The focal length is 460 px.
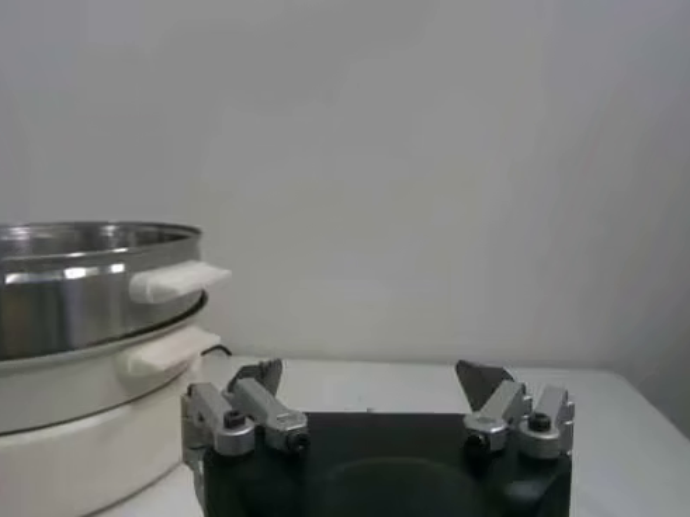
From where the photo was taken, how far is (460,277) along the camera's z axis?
0.677 meters

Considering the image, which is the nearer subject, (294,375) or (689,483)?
(689,483)

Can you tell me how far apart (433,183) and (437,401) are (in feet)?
0.984

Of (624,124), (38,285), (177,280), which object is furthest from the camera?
(624,124)

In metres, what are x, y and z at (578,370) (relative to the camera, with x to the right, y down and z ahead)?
(0.352, 0.168, 0.685)

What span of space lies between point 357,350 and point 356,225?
19.2cm

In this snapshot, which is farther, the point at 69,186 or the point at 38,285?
the point at 69,186

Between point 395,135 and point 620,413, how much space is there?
18.21 inches

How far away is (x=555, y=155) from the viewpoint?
0.635m

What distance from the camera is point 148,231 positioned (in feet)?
1.779

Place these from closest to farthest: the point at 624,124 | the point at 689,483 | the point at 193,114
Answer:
the point at 689,483 < the point at 624,124 < the point at 193,114

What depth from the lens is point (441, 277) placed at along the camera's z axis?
678 millimetres

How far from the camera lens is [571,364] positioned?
0.686 meters

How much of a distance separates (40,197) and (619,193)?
0.883 m

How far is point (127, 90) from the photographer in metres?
0.698

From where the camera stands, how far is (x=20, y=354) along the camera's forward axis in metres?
0.319

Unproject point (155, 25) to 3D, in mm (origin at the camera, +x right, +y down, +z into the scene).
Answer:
(-279, -342, 677)

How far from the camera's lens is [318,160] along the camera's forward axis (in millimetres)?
672

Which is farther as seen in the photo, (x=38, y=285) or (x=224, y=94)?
(x=224, y=94)

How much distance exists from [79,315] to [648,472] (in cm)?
53.2

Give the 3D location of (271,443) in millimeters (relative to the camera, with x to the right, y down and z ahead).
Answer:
(-23, 59, 145)

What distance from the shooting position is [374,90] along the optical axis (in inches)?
25.39

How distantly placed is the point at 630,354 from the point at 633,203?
0.225 meters
